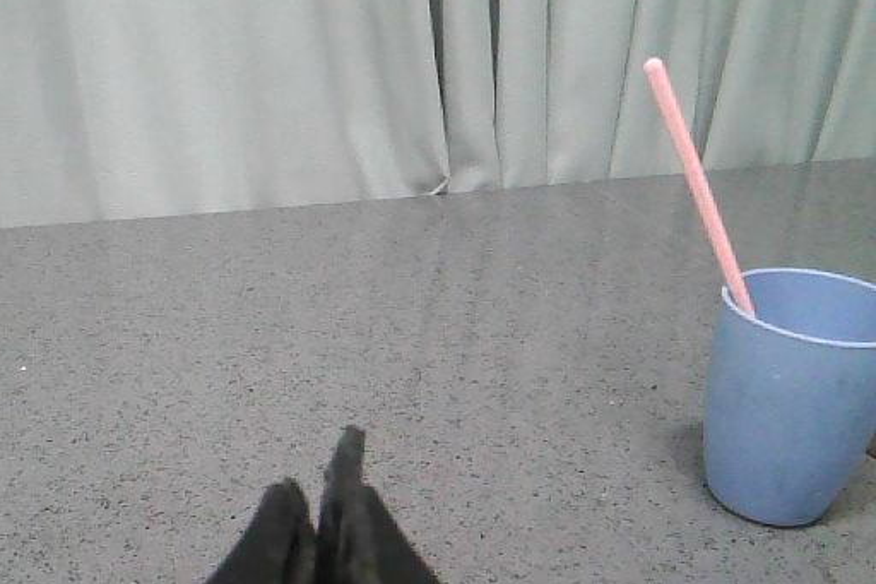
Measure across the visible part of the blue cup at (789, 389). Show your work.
Actual size ≈ 12.0 cm
Edges: (789, 269), (789, 524)
Apparent size = 524 - 269 = 255 px
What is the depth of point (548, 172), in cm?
87.5
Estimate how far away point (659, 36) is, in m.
0.83
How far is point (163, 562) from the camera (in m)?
0.39
